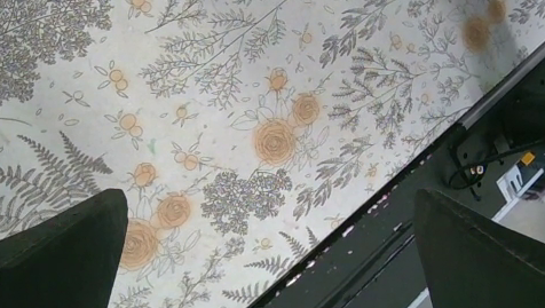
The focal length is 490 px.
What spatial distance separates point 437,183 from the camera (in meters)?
0.522

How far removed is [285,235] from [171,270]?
107mm

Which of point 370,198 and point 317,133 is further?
point 370,198

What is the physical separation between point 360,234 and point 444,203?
1.220 feet

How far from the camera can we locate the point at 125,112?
1.262ft

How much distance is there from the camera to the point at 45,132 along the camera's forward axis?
0.363m

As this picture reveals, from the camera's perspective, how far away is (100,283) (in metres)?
0.128

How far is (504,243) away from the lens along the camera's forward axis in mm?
97

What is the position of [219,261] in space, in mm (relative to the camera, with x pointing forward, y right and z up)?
(433, -46, -93)

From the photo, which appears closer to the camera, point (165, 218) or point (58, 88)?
point (58, 88)

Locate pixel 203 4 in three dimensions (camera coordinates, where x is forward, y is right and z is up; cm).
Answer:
(39.8, -5.7, 12.3)

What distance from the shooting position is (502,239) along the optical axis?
0.099 meters

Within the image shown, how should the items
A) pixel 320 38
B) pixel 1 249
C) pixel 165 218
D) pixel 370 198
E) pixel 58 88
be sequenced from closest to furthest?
pixel 1 249
pixel 58 88
pixel 165 218
pixel 320 38
pixel 370 198

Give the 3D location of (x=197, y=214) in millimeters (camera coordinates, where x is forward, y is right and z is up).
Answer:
(419, -63, -51)

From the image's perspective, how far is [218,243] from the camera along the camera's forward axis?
431 mm

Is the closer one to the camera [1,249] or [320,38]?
[1,249]

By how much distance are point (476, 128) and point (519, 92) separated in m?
0.071

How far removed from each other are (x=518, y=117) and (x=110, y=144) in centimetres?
41.4

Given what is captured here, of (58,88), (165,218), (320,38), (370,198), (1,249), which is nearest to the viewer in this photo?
(1,249)

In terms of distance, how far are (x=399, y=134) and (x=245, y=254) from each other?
194 mm

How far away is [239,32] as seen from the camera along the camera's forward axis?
0.414 meters

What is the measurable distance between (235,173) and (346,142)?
0.115 meters

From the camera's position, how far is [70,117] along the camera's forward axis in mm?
369
